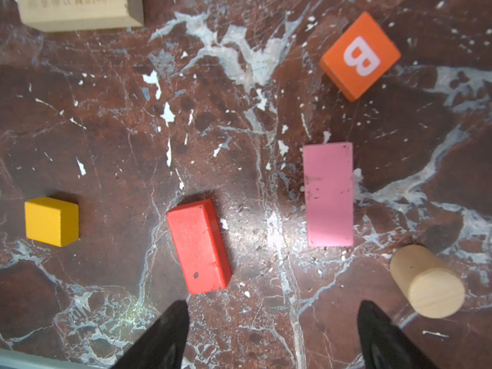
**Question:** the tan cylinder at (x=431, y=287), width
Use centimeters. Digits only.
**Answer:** 2.7

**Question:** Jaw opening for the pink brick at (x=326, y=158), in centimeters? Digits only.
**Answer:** 2.8

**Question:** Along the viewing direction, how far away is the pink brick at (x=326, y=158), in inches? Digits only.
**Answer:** 5.3

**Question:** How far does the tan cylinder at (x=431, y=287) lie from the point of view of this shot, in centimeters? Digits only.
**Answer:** 12.6

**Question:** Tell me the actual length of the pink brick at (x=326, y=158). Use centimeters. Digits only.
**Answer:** 6.0

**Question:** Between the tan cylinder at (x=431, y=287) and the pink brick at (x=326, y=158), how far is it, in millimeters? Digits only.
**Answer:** 88

